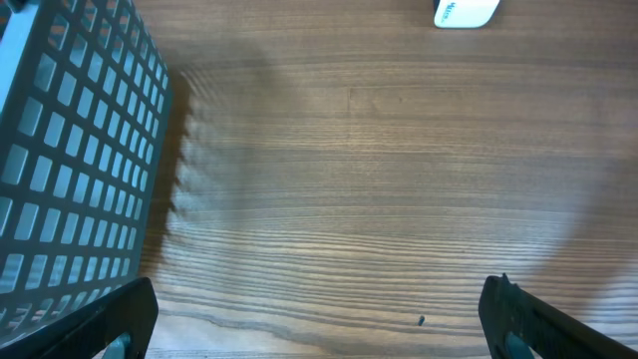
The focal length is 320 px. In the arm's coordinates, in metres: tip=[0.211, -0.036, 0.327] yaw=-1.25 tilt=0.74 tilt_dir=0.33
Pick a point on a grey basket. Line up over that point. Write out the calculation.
Grey basket: at (87, 95)
Spot straight below the gripper: (320, 279)
Offset right in the picture: about -0.207 m
Offset up in the picture: about 0.156 m
Picture right, in the arm's axes = (cos(yaw), sin(yaw)) = (cos(-1.25), sin(-1.25)) = (0.315, -0.949)
Picture up, in the arm's axes = (-sin(yaw), cos(yaw)) = (0.949, 0.315)
Move = offset right * picture right + offset up * picture up = -0.207 * (0.315, -0.949) + 0.156 * (0.949, 0.315) = (0.083, 0.246) m
Target = tip + move = (0.211, -0.036) + (0.083, 0.246) = (0.294, 0.210) m
Distance to move = sqrt(0.083^2 + 0.246^2) = 0.260 m
Lined up before the move (within 0.02 m)? 0.260 >= 0.02, so no
